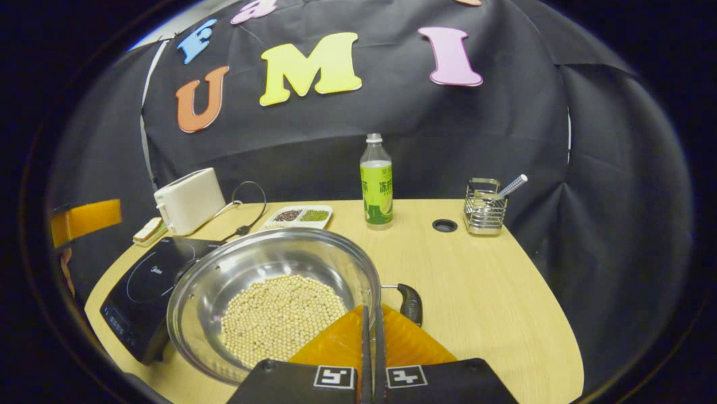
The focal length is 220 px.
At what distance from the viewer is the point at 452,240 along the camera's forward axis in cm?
38.3

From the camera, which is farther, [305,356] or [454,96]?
[454,96]

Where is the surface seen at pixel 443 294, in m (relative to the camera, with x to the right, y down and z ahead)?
(0.117, 0.142, 0.260)

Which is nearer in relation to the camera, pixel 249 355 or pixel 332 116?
pixel 249 355

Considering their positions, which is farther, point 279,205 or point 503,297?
point 279,205

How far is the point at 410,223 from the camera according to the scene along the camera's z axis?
461 mm

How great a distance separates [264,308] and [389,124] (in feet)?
2.056

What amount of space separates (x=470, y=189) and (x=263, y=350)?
451 mm

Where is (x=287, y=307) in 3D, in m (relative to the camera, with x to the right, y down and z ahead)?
(-0.084, 0.135, 0.216)

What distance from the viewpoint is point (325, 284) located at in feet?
0.798

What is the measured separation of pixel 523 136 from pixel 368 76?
1.826ft

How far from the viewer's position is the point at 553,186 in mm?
575

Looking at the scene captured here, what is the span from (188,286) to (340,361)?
0.239m

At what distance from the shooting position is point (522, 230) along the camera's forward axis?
666mm

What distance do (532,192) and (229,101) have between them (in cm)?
118.3

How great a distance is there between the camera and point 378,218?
1.440ft

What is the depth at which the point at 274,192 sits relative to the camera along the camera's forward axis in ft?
2.501

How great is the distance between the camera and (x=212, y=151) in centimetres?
71.2

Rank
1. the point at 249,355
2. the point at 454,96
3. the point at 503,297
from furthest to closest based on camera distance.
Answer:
the point at 454,96 → the point at 503,297 → the point at 249,355

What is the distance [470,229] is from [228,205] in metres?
0.718

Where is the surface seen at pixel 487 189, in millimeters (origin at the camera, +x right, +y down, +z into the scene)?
(292, -39, 435)

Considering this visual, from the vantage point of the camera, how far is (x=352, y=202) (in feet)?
1.969

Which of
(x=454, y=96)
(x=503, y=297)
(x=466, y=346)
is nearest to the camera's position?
(x=466, y=346)
